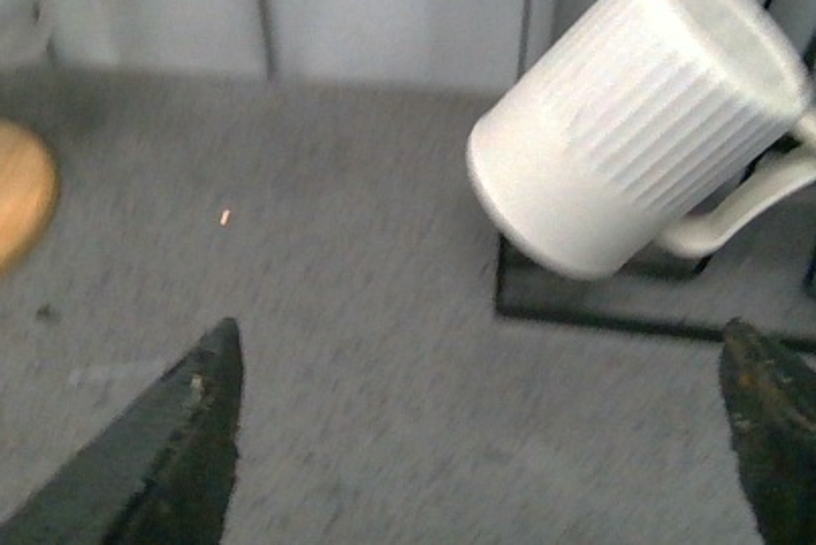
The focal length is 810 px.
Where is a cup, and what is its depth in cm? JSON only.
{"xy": [673, 82], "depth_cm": 24.5}
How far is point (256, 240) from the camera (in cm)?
39.6
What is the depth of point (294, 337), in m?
0.355
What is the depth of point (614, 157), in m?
0.263
